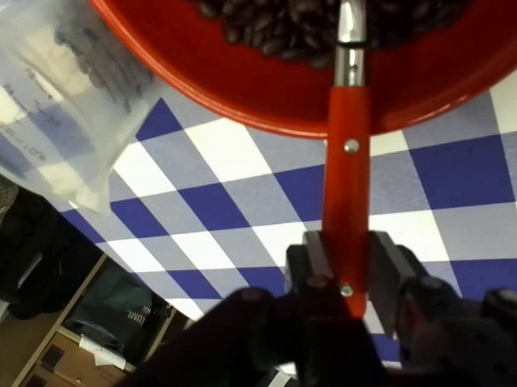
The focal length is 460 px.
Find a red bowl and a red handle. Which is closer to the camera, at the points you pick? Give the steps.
Red bowl: pixel (264, 92), depth ≈ 18.4 cm
Red handle: pixel (344, 221), depth ≈ 15.6 cm
Depths: 15.6 < 18.4
Closer: red handle
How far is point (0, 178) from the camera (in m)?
0.979
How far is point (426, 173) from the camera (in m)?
0.235
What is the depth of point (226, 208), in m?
0.316
